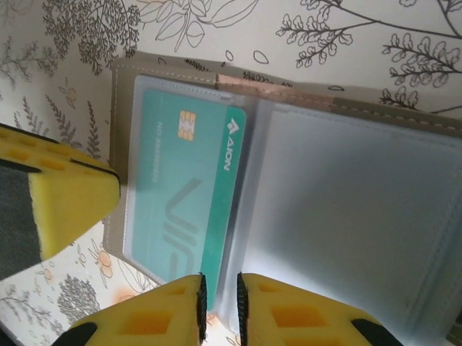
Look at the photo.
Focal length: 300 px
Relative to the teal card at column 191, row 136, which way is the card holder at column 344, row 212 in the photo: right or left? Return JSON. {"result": "right"}
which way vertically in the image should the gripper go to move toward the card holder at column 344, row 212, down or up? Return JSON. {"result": "up"}
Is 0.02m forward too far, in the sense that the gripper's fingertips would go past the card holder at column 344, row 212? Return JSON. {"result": true}
